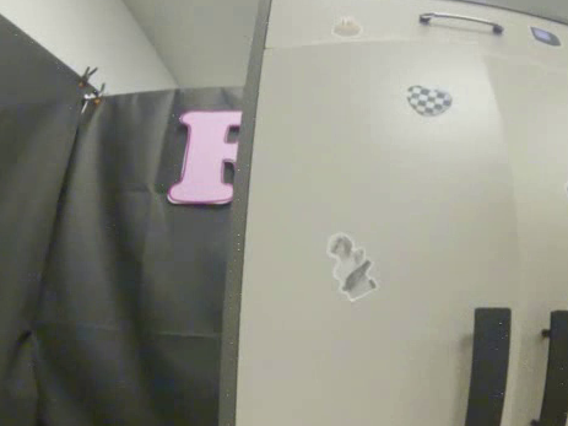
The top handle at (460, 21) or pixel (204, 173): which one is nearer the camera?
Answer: the top handle at (460, 21)
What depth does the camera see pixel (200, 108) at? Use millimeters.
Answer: approximately 1218 millimeters
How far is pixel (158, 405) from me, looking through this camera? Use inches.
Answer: approximately 32.4 inches
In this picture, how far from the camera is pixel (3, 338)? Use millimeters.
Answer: approximately 757 millimeters
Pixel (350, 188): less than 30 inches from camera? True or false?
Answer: true
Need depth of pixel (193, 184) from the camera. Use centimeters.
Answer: approximately 109.3 centimeters
